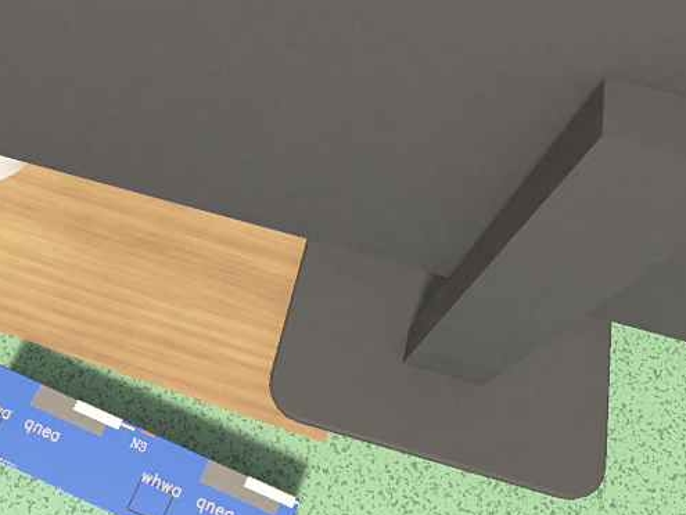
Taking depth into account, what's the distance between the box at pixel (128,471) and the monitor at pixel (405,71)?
273 millimeters.
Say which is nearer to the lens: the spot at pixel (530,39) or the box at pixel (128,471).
The spot at pixel (530,39).
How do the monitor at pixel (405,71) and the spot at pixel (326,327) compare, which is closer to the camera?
The monitor at pixel (405,71).
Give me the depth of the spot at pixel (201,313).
478 millimeters.
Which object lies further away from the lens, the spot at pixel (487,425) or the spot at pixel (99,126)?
The spot at pixel (487,425).
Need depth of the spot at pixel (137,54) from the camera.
284 millimeters.
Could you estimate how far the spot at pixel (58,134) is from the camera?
357 millimeters.
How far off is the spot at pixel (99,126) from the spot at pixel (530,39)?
213 millimeters.
